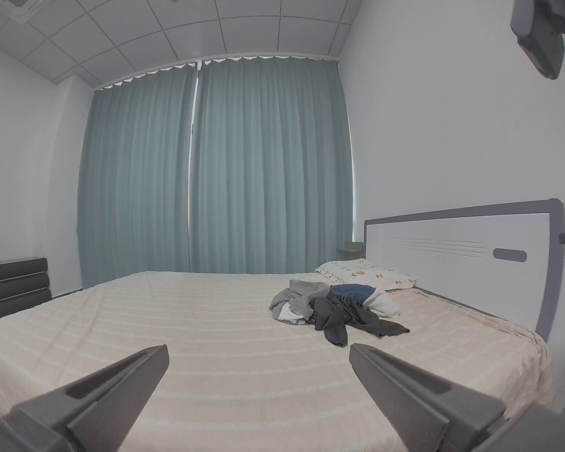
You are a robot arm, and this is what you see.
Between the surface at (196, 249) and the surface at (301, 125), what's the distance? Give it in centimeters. roughly 172 centimetres
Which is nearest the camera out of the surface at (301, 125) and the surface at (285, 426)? the surface at (285, 426)
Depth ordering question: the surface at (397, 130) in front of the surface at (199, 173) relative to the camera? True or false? true
